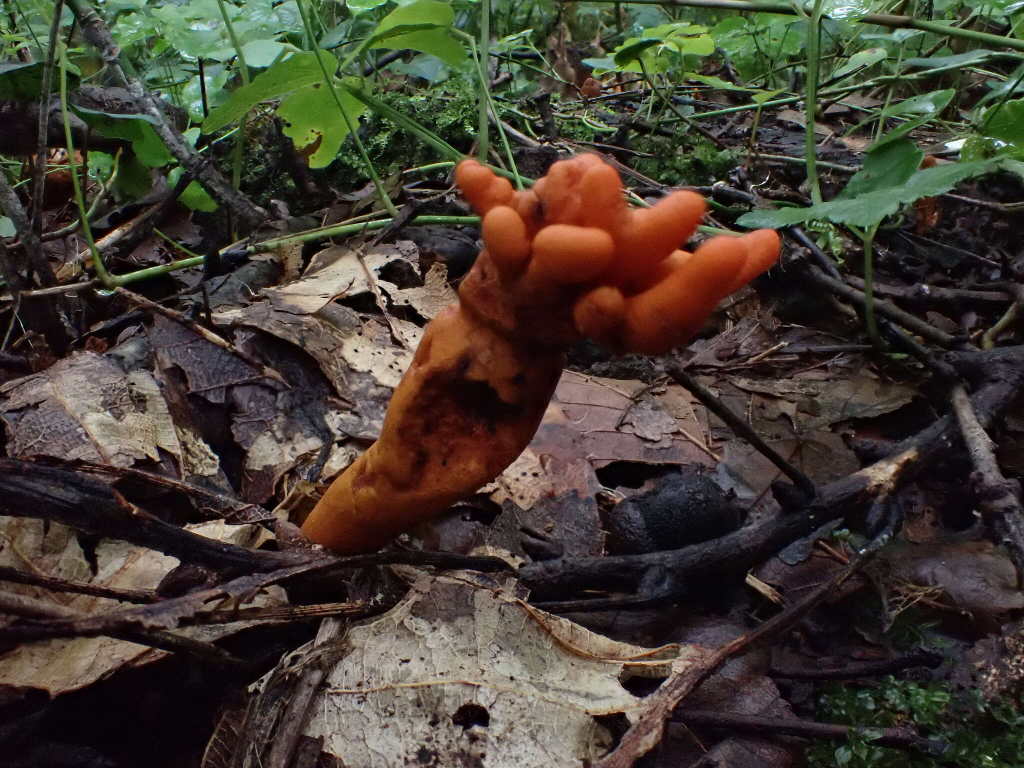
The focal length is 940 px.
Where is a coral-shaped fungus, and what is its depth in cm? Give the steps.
Location: (528, 335)
Endpoints: (315, 540), (688, 192)
Apparent size = √((688 − 315)² + (540 − 192)²) = 510 px
True size ≈ 6.1 cm
Depth = focal length × true size / apparent size = 940 × 6.1 / 510 = 11.2 cm
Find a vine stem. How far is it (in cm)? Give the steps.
Location: (76, 184)
Endpoints: (59, 43), (104, 285)
Apparent size = √((104 − 59)² + (285 − 43)²) = 246 px
True size ≈ 4.5 cm
Depth = focal length × true size / apparent size = 940 × 4.5 / 246 = 17.2 cm
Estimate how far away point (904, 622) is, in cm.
13.7
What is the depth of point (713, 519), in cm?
14.7
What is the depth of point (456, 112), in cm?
25.3
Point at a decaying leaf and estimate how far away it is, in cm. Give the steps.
Location: (834, 398)
Endpoints: (729, 380), (909, 400)
Apparent size = √((909 − 729)² + (400 − 380)²) = 181 px
True size ≈ 3.6 cm
Depth = focal length × true size / apparent size = 940 × 3.6 / 181 = 18.7 cm
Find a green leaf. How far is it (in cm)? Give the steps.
Location: (873, 200)
Endpoints: (736, 222), (998, 165)
Apparent size = √((998 − 736)² + (222 − 165)²) = 268 px
True size ≈ 4.3 cm
Depth = focal length × true size / apparent size = 940 × 4.3 / 268 = 15.1 cm
